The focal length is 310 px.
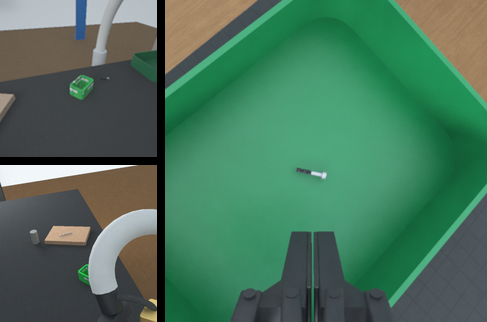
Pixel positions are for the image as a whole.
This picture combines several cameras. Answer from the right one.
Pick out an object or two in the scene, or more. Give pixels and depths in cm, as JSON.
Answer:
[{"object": "bin", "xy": [271, 115], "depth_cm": 27.0}, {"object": "bolt", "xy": [314, 173], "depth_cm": 26.6}]

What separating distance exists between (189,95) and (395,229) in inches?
8.05

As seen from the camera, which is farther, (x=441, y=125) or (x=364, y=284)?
(x=441, y=125)

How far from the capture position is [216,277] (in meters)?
0.242

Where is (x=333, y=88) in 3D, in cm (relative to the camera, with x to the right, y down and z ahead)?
(0.7, -6.7, 28.7)

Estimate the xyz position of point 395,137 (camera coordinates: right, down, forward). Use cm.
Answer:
(6.5, -2.2, 29.5)

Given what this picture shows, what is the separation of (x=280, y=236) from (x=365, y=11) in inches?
8.09

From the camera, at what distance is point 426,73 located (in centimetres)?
27.0

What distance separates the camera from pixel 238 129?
0.261 metres

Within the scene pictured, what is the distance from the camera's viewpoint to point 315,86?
283mm

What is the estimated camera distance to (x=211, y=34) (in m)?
1.113

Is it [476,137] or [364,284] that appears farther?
[476,137]

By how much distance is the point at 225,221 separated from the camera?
249 millimetres

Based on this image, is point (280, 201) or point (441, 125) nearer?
point (280, 201)

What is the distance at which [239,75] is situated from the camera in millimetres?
265

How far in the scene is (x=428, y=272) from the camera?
28.9 cm

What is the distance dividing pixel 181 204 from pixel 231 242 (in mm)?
50

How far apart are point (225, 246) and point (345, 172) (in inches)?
4.68
